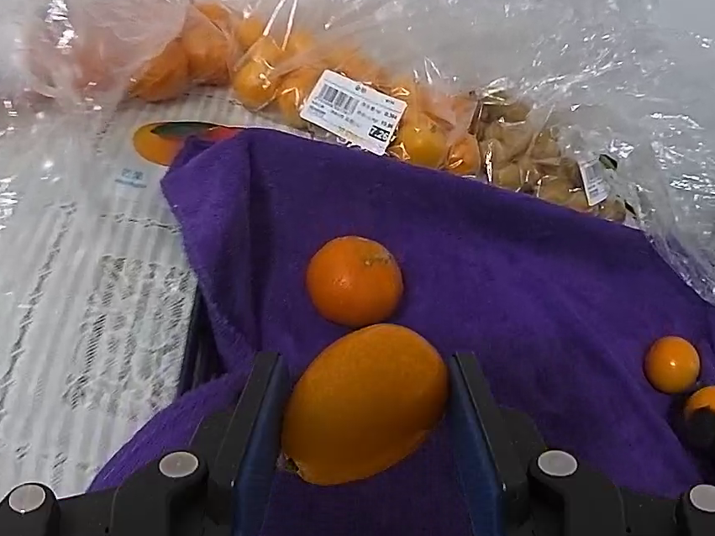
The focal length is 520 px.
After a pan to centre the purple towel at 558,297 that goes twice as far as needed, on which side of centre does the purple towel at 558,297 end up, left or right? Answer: left
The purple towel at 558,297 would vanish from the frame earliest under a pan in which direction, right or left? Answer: left
